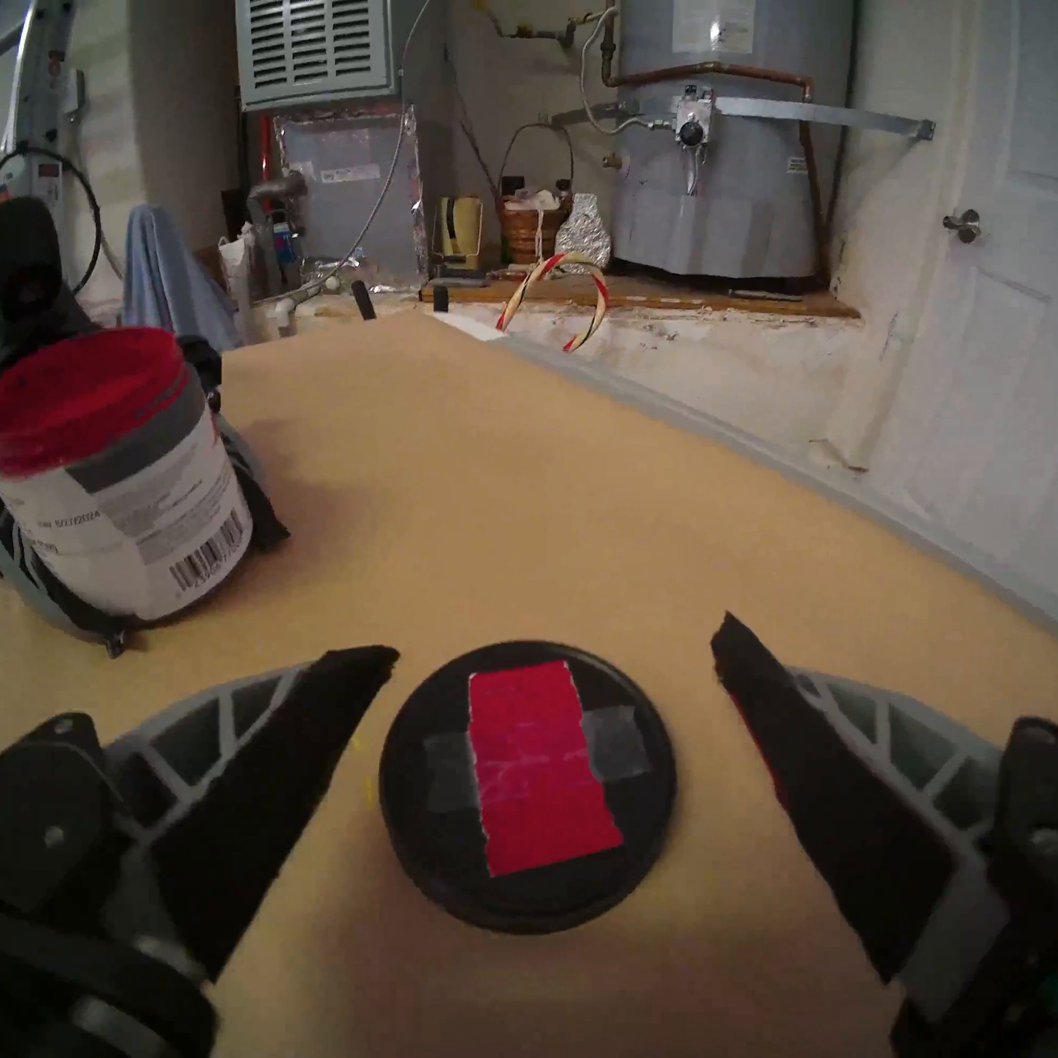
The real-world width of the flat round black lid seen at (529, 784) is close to 7.1 centimeters.
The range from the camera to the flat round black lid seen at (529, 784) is 11.8 centimeters.
